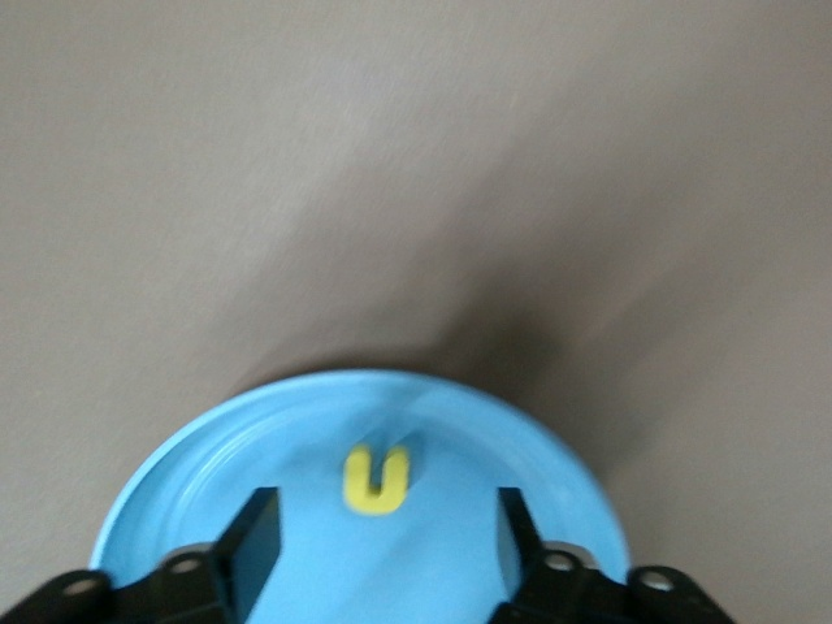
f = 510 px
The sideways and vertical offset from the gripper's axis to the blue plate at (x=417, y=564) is 9 mm right and 39 mm down.
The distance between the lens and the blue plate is 199 mm.
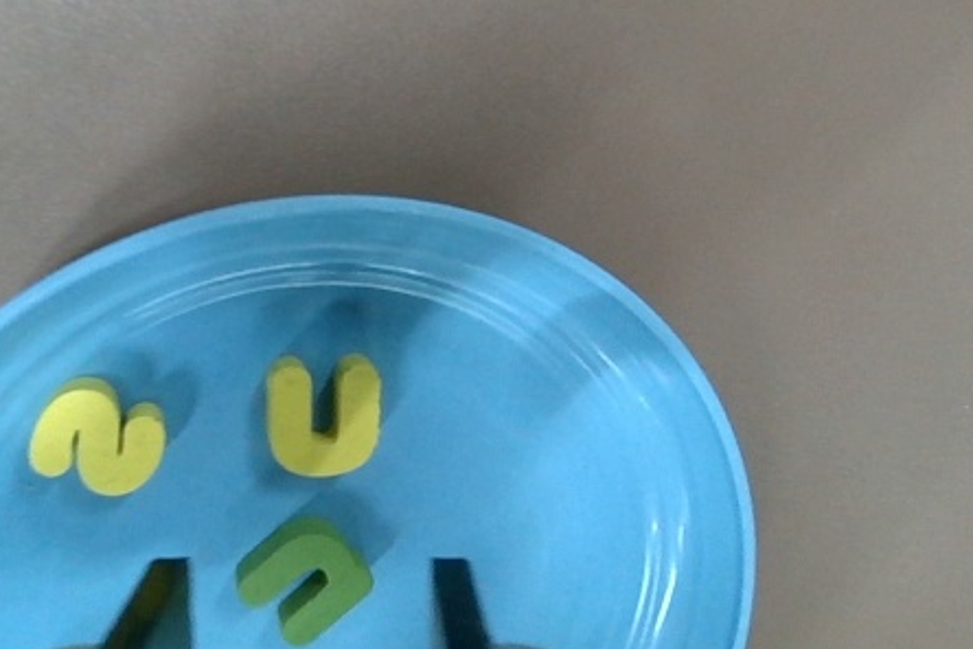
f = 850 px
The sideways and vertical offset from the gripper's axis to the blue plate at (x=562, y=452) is 56 mm right and 21 mm up.
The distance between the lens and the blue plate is 193 mm.
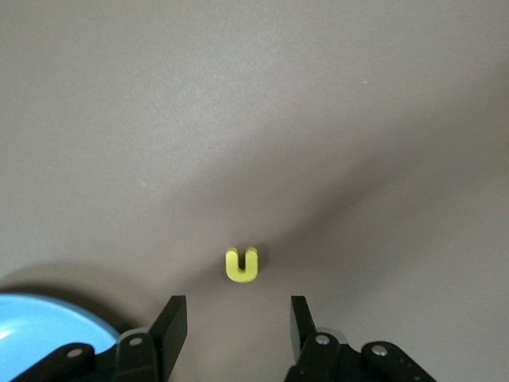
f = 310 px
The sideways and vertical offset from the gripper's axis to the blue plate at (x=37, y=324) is 157 mm left and 42 mm down.
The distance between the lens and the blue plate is 233 mm.
